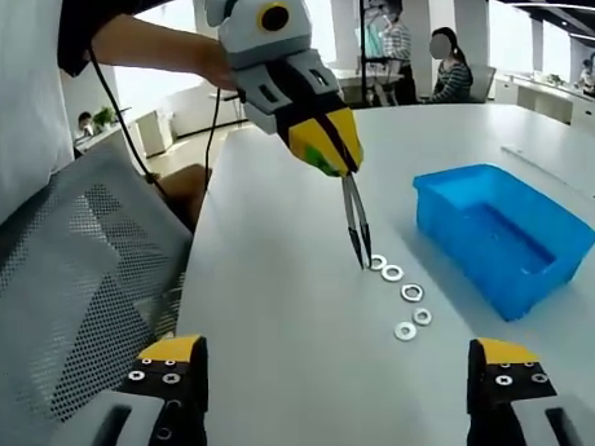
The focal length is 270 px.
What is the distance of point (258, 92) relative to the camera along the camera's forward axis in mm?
192

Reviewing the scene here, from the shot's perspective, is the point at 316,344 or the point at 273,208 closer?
the point at 316,344

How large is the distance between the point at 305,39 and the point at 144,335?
0.295 m

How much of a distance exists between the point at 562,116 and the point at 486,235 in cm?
353.8

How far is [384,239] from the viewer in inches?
10.36

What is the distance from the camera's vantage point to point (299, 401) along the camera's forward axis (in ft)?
0.477

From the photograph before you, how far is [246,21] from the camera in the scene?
0.543ft

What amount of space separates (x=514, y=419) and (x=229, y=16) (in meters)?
0.298

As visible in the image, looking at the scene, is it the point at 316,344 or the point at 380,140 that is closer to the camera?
the point at 316,344

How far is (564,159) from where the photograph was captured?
1.162ft

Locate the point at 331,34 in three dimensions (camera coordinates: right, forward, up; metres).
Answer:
(0.423, 3.535, 2.966)

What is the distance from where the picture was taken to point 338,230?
289mm

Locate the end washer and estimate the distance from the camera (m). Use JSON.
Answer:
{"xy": [377, 264], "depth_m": 0.236}

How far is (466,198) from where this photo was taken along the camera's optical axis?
0.892 ft

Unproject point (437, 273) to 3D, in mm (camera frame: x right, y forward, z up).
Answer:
(120, 211, -45)

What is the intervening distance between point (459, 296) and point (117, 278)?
30.1 cm

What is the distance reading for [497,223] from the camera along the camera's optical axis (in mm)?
245

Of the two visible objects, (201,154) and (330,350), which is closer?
(330,350)
